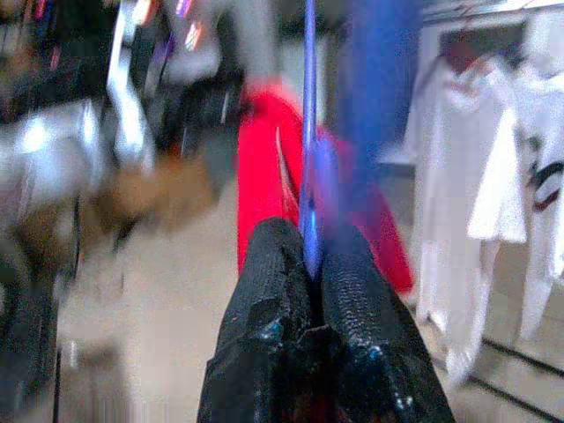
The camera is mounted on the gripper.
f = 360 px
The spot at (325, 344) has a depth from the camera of 0.060 m.
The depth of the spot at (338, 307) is 0.062 m.
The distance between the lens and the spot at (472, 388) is 0.888 m.
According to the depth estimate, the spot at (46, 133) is 0.245 m from the camera.
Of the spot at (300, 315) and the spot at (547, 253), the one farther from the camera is the spot at (547, 253).
